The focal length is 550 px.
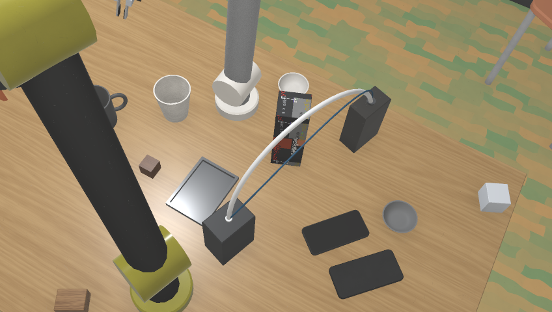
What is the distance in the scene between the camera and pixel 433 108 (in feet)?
7.555

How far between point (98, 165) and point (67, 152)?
0.044 m

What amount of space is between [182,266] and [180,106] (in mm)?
445

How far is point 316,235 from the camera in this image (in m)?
1.248

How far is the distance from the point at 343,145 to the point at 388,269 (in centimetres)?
33.2

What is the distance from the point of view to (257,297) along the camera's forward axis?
1178mm

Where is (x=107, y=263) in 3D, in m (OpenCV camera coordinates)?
(-0.364, 0.233, 1.194)

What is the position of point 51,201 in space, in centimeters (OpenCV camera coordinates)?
(-51.1, 10.4, 125.8)

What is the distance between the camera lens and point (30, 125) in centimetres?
135.5

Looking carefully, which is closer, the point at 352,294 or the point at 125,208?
the point at 125,208

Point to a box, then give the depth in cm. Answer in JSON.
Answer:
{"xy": [284, 117], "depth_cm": 116.9}

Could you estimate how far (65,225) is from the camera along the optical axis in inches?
48.47

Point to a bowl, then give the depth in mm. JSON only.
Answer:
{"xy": [293, 83], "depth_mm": 1464}

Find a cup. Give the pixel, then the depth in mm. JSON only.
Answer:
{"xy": [173, 94], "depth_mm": 1387}

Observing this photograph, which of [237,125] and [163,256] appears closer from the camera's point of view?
[163,256]

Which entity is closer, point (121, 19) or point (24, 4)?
point (24, 4)

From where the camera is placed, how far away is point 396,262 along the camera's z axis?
4.029 ft

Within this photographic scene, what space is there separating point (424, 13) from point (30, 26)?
7.515 feet

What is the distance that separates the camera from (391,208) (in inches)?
50.89

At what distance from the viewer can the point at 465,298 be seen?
3.952ft
